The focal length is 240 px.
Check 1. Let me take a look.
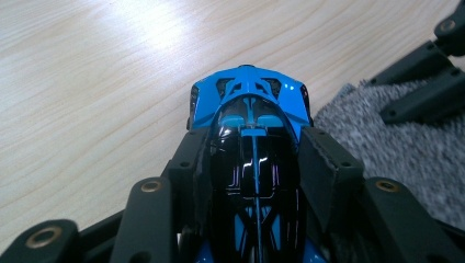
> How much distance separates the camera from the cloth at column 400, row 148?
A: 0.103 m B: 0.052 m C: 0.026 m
A
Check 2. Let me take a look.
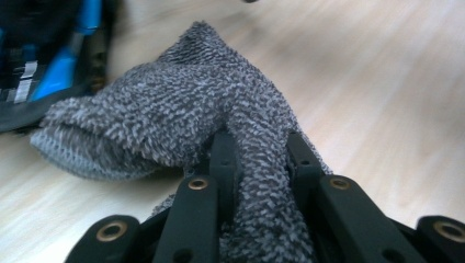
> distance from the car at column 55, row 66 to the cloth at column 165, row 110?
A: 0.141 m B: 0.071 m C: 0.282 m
B
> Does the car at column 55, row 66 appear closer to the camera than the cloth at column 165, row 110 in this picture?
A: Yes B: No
B
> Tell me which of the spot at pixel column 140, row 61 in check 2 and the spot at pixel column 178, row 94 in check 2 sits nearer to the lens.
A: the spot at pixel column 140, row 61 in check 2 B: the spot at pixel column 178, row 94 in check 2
B
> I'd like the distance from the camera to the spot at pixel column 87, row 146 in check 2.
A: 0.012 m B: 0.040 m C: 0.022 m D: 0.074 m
D
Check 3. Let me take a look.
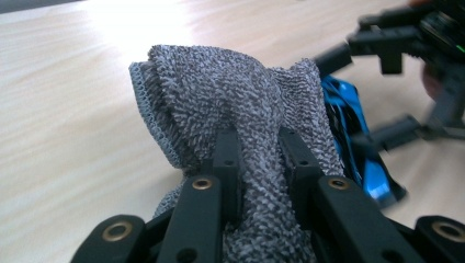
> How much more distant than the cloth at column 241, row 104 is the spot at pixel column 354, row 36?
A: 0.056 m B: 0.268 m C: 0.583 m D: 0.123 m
D
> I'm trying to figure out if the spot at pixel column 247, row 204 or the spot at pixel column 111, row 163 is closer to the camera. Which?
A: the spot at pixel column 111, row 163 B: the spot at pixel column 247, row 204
B
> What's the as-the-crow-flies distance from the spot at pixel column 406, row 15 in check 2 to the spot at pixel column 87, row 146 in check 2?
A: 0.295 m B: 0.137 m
A
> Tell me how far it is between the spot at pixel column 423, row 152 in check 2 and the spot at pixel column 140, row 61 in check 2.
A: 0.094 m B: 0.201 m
B
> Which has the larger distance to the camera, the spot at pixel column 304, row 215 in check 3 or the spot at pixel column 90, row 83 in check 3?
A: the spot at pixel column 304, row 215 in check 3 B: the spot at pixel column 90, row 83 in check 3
B
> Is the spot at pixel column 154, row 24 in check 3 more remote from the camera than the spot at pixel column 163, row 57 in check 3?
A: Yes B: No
A
